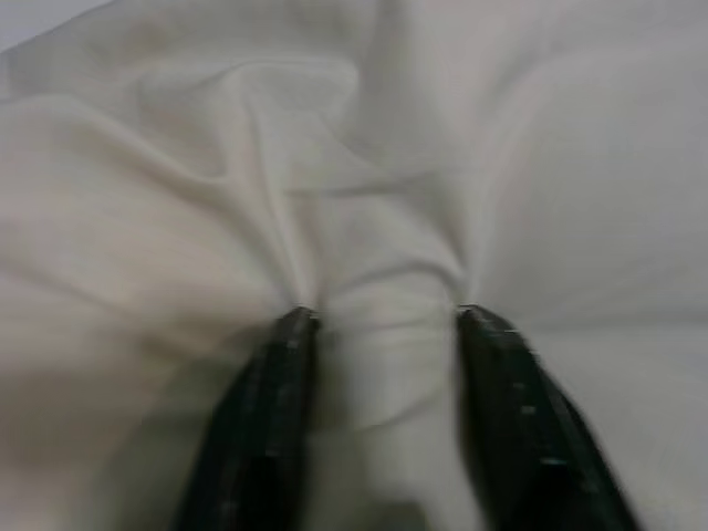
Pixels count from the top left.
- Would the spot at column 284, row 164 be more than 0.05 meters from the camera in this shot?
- yes
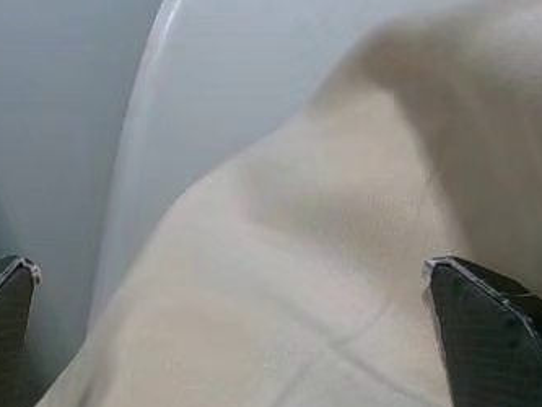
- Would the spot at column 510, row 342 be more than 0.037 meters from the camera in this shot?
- yes
